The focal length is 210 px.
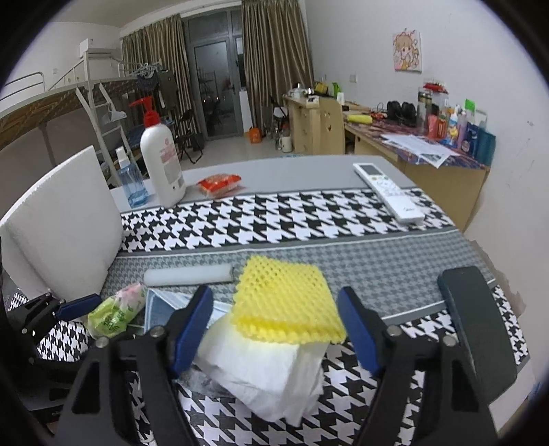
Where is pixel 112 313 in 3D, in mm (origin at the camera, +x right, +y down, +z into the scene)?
(-155, 76, 146)

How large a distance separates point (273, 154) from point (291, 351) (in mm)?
2730

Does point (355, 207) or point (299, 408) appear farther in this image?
point (355, 207)

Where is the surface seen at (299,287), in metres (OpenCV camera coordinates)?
(0.017, 0.038, 0.144)

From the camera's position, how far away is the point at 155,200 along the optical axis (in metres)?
0.374

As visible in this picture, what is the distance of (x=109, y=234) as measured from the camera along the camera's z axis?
0.786ft

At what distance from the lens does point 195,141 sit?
296.0 cm

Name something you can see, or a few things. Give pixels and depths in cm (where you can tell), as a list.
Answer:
- black phone [475, 326]
- red snack pack [219, 181]: 34.0 cm
- white remote [387, 194]: 28.7 cm
- small spray bottle [130, 182]: 33.6 cm
- yellow foam net [284, 302]
- lotion pump bottle [161, 161]: 29.2 cm

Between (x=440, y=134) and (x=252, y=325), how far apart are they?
111.2 cm

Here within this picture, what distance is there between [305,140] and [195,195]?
1777 millimetres

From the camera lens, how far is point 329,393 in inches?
4.74

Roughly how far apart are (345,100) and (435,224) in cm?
226.7

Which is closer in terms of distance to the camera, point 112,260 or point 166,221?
point 112,260

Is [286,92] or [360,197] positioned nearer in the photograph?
[360,197]

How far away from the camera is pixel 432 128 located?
2.228 ft

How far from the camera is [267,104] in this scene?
9.935 feet

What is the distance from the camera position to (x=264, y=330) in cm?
10.1

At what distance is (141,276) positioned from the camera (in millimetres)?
224
